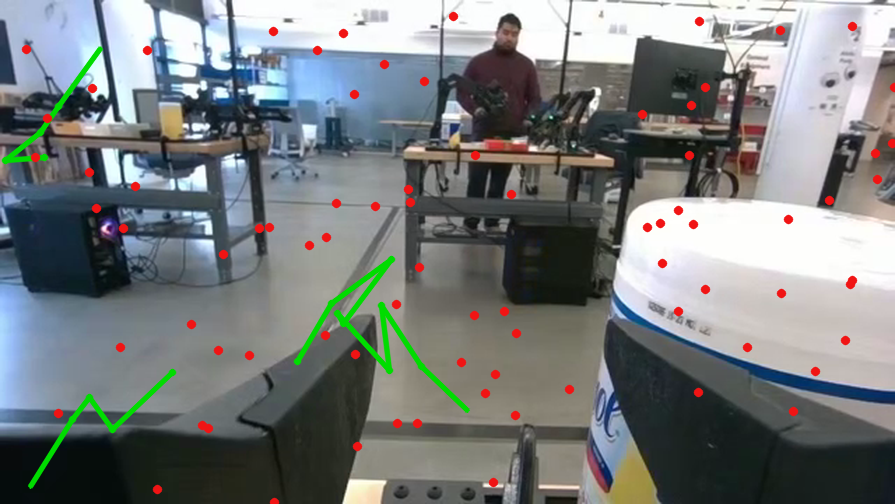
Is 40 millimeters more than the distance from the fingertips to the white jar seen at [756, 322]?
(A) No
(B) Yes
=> (A)
